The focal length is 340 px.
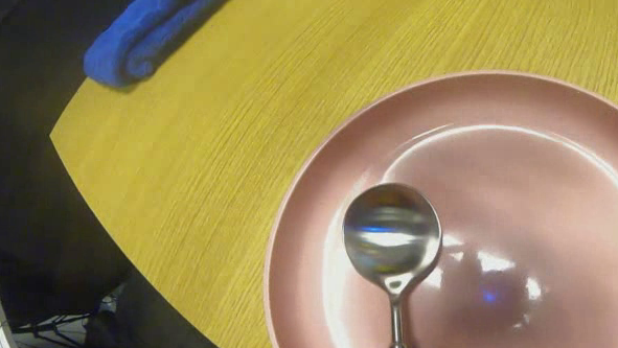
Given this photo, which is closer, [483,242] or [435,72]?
[483,242]

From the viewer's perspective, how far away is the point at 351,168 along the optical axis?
157 millimetres

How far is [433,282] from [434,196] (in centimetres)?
4.4

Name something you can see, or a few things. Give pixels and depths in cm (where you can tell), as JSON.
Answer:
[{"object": "pink plate", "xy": [563, 155], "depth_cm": 12.3}, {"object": "blue cloth", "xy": [160, 24]}, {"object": "wooden table", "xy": [374, 19], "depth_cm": 22.4}, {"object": "metal spoon", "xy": [392, 244], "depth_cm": 13.4}]

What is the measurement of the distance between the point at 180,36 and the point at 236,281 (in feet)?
1.002

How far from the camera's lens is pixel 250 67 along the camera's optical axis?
25.1 centimetres

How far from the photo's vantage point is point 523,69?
6.14 inches

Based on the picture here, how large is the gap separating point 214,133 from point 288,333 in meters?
0.159

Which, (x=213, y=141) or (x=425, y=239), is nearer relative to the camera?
(x=425, y=239)

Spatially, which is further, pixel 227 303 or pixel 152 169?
pixel 152 169

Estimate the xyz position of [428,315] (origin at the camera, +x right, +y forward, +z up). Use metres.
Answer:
(0.049, 0.126, -0.069)

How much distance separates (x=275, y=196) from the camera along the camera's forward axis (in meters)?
0.184

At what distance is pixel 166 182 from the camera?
0.234 m

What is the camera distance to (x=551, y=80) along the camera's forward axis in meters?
0.123

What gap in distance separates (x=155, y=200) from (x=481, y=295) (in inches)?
8.79

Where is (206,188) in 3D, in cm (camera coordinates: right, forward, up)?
(-6.7, 21.2, -0.9)

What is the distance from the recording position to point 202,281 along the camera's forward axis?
188 mm

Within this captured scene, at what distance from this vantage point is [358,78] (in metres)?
0.198
